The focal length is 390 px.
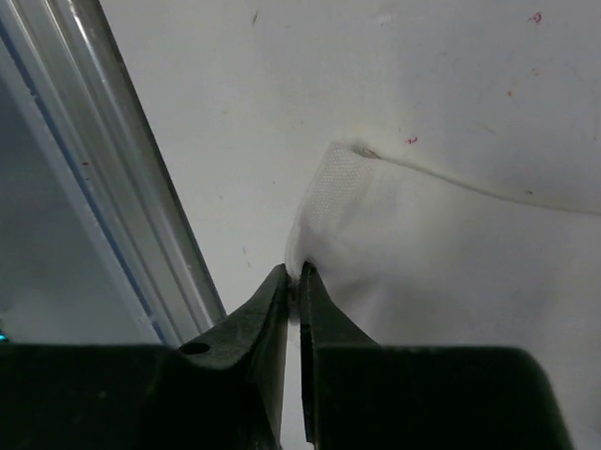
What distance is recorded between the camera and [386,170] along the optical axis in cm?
12.7

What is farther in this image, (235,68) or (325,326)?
(235,68)

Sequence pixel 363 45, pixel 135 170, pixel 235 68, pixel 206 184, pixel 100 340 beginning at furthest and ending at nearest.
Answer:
1. pixel 100 340
2. pixel 135 170
3. pixel 206 184
4. pixel 235 68
5. pixel 363 45

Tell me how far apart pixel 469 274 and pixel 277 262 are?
0.09 m

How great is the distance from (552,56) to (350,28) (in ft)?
0.17

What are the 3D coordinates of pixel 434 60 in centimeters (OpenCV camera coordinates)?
(3.6, -4.5, 10.5)

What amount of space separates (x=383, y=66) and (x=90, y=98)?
0.15 metres

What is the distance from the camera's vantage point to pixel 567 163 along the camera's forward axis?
0.10m

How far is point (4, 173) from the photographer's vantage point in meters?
0.30

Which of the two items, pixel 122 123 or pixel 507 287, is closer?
pixel 507 287

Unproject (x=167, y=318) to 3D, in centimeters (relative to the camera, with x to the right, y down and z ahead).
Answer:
(-9.2, 6.5, 27.2)

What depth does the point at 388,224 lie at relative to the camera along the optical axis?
0.13m

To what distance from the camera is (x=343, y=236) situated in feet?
0.48

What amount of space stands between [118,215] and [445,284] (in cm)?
19.0

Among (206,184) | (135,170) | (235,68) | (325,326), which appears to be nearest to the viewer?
(325,326)

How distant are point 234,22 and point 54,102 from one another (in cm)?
13.4

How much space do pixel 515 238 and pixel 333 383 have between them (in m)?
0.10

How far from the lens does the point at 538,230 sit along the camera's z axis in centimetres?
11.1

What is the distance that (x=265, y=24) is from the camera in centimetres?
12.7

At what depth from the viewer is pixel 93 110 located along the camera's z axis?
0.647 feet

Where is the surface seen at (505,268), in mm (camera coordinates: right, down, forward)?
(64, 14, 121)

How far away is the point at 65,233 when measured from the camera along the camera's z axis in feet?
0.96

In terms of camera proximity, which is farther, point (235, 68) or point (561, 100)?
point (235, 68)
